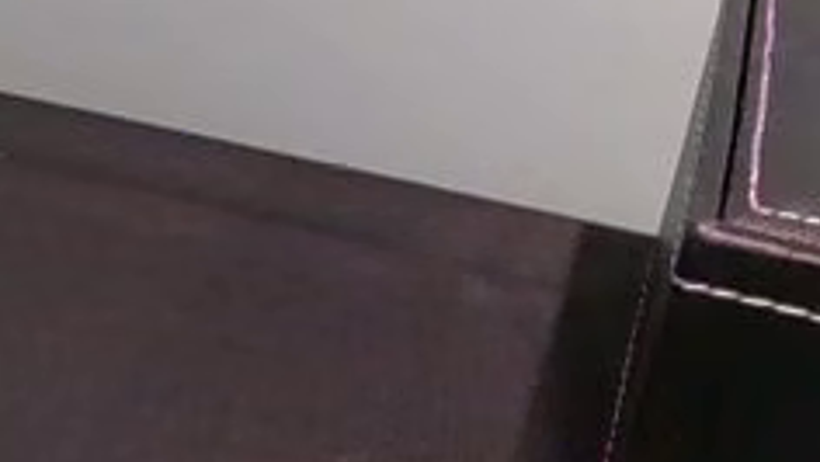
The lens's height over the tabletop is 21.1 centimetres.
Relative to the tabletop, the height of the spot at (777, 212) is 9.5 centimetres.
